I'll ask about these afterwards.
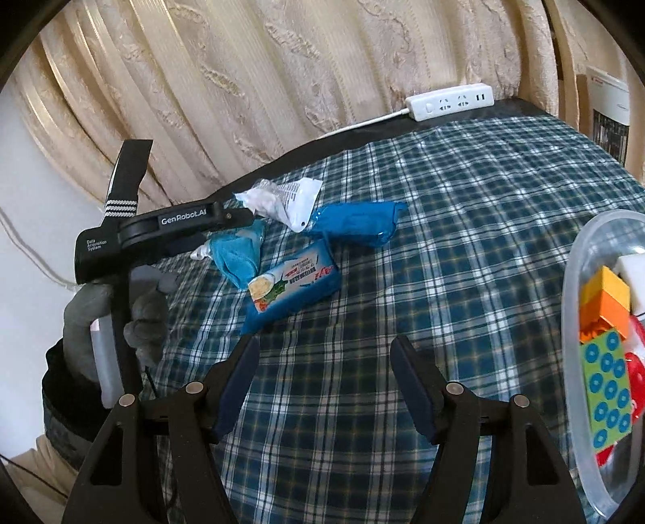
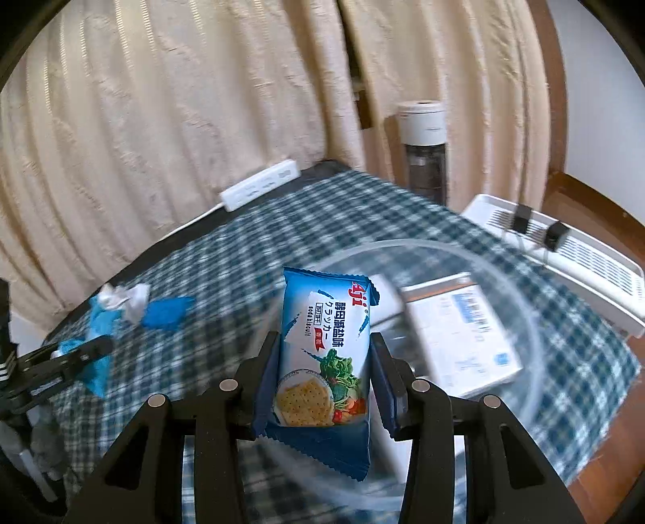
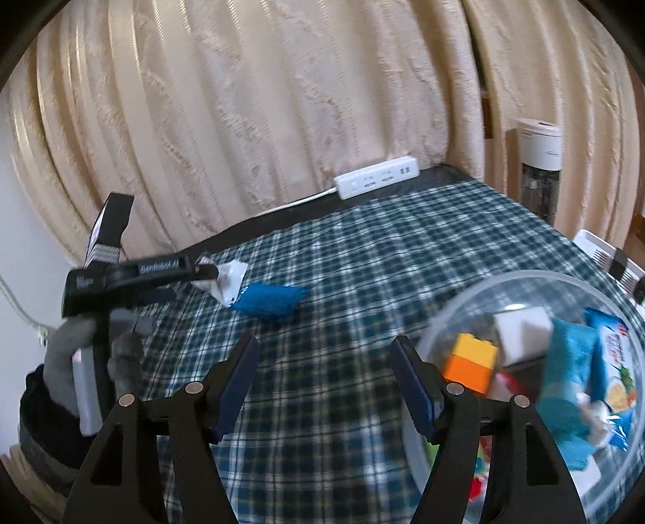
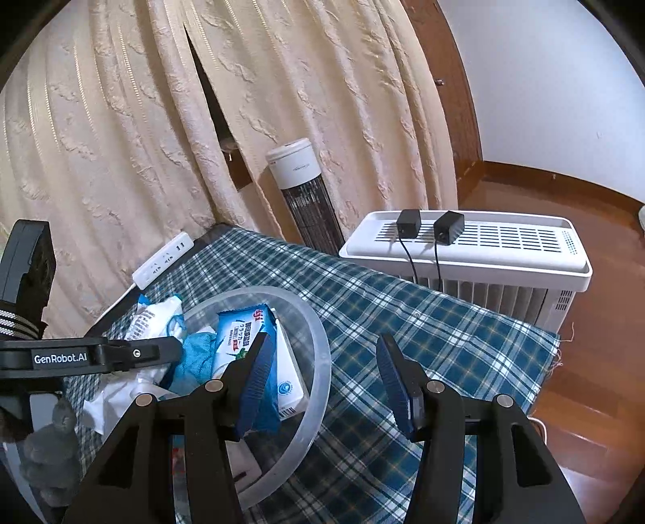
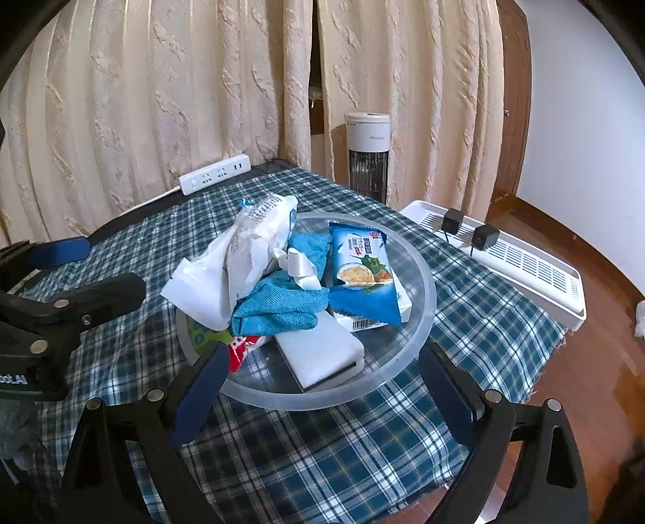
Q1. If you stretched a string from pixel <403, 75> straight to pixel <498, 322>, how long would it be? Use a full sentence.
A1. The distance separating pixel <403, 75> and pixel <498, 322> is roughly 78.8 cm.

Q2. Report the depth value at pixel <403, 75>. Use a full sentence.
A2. The distance from the camera to pixel <403, 75> is 57.5 cm.

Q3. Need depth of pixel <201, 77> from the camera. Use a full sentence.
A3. The distance between the lens and pixel <201, 77> is 38.3 cm.

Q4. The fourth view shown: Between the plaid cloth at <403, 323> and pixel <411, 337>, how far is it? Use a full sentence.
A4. As the crow flies, pixel <411, 337> to the plaid cloth at <403, 323> is 1.6 cm.

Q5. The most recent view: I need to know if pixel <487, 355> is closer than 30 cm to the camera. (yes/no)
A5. Yes

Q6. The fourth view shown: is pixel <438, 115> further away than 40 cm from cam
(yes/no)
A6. Yes

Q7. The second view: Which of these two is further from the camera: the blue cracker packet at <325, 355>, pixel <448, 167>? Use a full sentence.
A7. Of the pair the blue cracker packet at <325, 355> and pixel <448, 167>, the one farther out is pixel <448, 167>.

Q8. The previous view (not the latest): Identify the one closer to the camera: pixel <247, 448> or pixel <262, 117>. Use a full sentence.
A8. Of the two, pixel <247, 448> and pixel <262, 117>, the one nearest the camera is pixel <247, 448>.

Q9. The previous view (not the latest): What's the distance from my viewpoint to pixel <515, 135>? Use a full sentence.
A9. The camera sees pixel <515, 135> at a depth of 139.2 cm.

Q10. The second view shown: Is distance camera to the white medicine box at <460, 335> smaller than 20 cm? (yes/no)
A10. Yes

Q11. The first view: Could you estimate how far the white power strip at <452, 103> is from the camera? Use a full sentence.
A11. Looking through the camera, the white power strip at <452, 103> is about 32.6 cm away.

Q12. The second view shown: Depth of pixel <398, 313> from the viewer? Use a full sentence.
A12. The distance between the lens and pixel <398, 313> is 19.3 cm.

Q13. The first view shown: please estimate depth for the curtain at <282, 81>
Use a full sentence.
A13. The camera is separated from the curtain at <282, 81> by 34.4 cm.

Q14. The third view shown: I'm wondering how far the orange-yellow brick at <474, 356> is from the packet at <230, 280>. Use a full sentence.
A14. The estimated distance from the orange-yellow brick at <474, 356> to the packet at <230, 280> is 30.5 cm.

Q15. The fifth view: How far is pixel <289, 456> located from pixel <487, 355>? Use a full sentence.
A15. Pixel <487, 355> lies at a distance from pixel <289, 456> of about 16.5 cm.

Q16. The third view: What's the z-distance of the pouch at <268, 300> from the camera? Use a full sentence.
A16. The pouch at <268, 300> sits 27.6 cm from the camera.

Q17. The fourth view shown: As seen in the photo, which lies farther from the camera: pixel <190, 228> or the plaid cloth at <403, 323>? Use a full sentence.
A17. Of pixel <190, 228> and the plaid cloth at <403, 323>, the one sitting further away is pixel <190, 228>.

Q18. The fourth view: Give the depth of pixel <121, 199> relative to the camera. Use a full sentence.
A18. The distance from the camera to pixel <121, 199> comes out to 42.6 cm.

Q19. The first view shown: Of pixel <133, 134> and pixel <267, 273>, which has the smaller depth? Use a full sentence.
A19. Between pixel <133, 134> and pixel <267, 273>, the one that comes first in depth is pixel <267, 273>.

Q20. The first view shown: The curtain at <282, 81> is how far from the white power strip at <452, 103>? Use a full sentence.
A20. distance from the white power strip at <452, 103> to the curtain at <282, 81> is roughly 31.0 cm

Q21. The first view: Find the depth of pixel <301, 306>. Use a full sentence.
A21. Pixel <301, 306> lies at roughly 20.3 cm from the camera.

